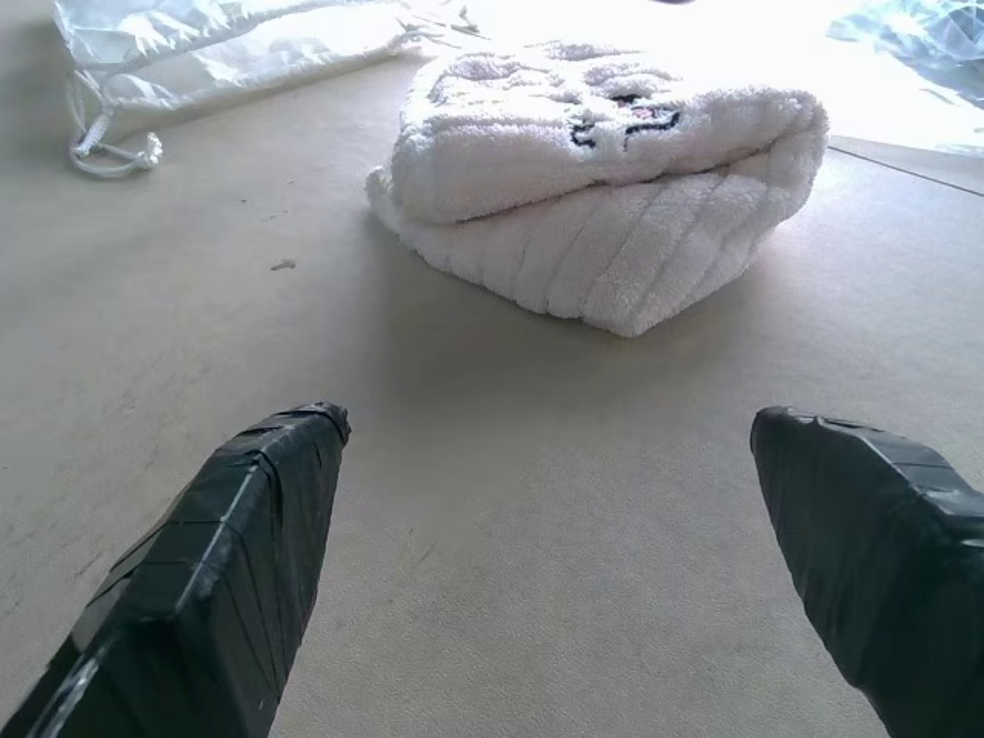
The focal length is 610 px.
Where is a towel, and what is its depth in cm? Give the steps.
Pixel: (578, 180)
Edge pixels: (399, 139), (773, 227)
Size in the image = sqrt((773 - 399)**2 + (227 - 139)**2) = 384 px
Real size ~ 12.1 cm
Depth = focal length * real size / size in the image = 610 * 12.1 / 384 = 19.2 cm
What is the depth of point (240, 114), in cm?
30.2
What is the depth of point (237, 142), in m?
0.280
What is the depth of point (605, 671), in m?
0.117
